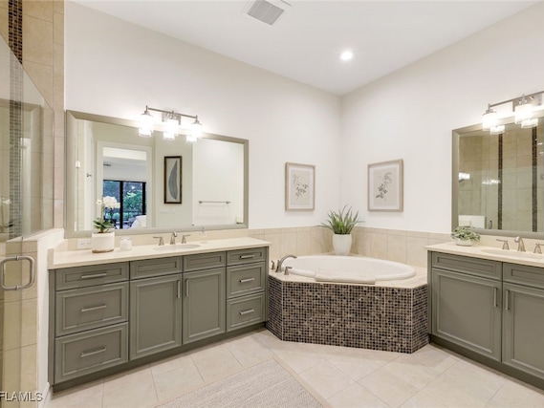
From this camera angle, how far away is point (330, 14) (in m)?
2.34

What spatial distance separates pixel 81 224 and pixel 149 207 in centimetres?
55

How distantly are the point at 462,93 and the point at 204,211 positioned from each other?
3012mm

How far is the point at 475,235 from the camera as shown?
243 centimetres

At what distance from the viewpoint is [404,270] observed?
2786 millimetres

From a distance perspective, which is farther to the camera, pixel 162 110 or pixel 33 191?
pixel 162 110

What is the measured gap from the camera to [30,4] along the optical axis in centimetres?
210

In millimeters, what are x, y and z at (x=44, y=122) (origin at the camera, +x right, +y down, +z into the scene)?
(-1689, -606, 2017)

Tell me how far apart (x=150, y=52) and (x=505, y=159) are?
11.7 feet

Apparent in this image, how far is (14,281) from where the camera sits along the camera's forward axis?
1.50 m

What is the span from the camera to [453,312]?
222 centimetres

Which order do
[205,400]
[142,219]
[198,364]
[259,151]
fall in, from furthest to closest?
[259,151]
[142,219]
[198,364]
[205,400]

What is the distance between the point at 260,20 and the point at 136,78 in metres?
1.31

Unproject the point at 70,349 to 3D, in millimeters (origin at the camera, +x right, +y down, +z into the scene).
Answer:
(-1377, 996, 1849)

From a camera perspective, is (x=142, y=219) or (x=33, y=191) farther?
(x=142, y=219)

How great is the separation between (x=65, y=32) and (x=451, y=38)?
3.62 meters

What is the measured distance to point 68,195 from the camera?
2251mm

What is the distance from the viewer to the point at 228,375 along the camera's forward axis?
6.58 ft

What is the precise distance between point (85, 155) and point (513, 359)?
3794 millimetres

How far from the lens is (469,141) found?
2.58m

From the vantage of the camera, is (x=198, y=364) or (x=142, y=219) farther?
(x=142, y=219)

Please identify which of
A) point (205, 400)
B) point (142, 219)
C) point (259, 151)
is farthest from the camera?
point (259, 151)

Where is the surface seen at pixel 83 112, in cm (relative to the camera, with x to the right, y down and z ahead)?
(-163, -80, 234)
